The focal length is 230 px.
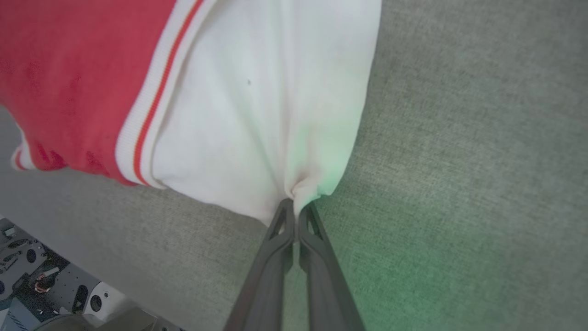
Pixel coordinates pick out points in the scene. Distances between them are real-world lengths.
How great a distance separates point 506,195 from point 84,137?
7.38 inches

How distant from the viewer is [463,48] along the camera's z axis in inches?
3.43

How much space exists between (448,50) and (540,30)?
3.9 cm

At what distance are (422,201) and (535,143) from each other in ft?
0.159

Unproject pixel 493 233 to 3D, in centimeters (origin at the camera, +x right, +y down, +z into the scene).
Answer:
(8.1, 2.8, 8.9)

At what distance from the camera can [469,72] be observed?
0.087 meters

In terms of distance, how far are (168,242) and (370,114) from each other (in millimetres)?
116

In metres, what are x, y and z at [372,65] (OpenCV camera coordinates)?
(0.032, -0.040, 0.091)

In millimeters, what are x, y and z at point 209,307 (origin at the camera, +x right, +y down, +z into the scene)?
(-43, 72, 114)

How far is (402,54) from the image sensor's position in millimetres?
90

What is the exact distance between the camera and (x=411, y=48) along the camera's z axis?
0.089 metres

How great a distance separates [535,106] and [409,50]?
5.4 cm

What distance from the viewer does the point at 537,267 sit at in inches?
3.39

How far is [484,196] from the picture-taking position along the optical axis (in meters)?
0.090

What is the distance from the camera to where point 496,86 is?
86 mm

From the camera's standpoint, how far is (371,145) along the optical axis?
9.6 centimetres

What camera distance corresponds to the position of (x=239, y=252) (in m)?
0.108

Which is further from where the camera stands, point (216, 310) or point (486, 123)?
point (216, 310)

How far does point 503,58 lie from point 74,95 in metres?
0.190

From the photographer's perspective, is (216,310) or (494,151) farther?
(216,310)
